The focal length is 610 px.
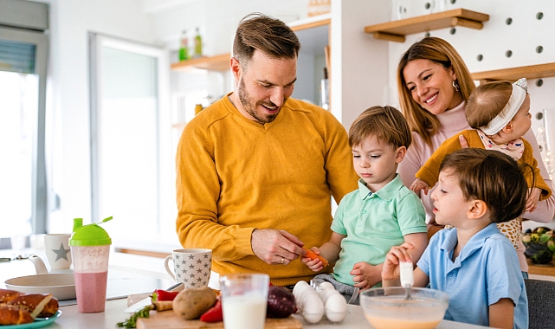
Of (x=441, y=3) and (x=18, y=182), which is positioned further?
(x=18, y=182)

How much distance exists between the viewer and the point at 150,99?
5.62 meters

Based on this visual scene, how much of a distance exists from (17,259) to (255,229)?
1.21m

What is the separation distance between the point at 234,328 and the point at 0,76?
14.2 ft

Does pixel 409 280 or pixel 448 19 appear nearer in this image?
pixel 409 280

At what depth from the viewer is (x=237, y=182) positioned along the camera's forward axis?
1.84 meters

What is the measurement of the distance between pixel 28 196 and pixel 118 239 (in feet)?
3.27

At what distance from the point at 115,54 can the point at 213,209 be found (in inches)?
151

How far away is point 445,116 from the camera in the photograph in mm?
2156

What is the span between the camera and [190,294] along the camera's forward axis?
1.17 meters

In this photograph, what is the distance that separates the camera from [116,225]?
533 centimetres

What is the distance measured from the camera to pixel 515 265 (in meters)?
1.35

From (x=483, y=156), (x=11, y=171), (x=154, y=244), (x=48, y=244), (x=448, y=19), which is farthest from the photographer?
(x=11, y=171)

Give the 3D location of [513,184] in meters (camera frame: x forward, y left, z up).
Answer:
(1.43, -0.55, -0.05)

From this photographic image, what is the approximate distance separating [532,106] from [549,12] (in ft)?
1.44

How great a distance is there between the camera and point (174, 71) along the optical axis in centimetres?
563

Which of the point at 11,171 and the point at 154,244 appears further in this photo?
the point at 11,171

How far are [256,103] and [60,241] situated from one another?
0.80 metres

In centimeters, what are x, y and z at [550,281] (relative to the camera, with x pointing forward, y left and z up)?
(147, -66, -28)

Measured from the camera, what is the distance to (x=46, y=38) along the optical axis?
4941 millimetres

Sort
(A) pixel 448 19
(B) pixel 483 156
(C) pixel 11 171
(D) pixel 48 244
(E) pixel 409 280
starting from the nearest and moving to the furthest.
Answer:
(E) pixel 409 280 < (B) pixel 483 156 < (D) pixel 48 244 < (A) pixel 448 19 < (C) pixel 11 171

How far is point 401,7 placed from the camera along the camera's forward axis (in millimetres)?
3277

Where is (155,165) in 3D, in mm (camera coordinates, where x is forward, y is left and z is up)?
(5660, 1129, -12)
